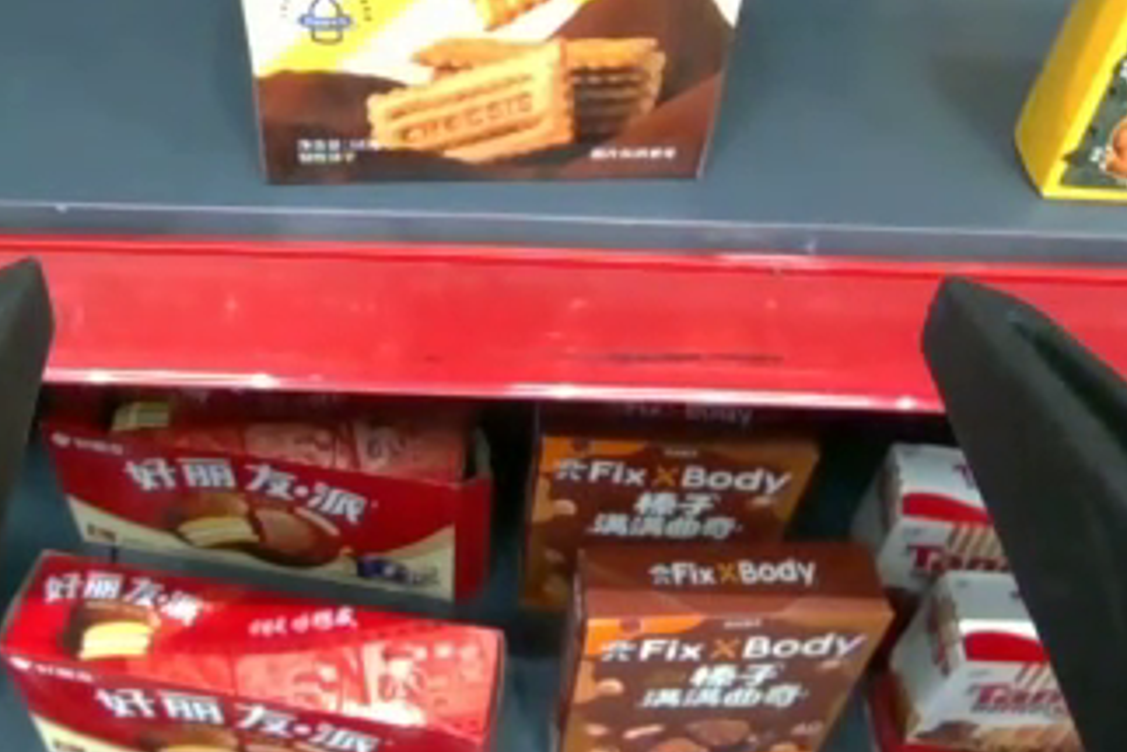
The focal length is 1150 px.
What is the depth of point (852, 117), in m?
0.33
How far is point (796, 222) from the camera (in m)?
0.30
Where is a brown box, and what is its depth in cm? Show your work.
Pixel: (719, 634)
Edges: (566, 666), (867, 660)
Size in the image = √((867 - 566)² + (666 - 660)²) = 301 px
Real size ≈ 13.9 cm
Depth = focal length × real size / size in the image = 1150 × 13.9 / 301 = 53.1 cm
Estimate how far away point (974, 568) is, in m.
0.57
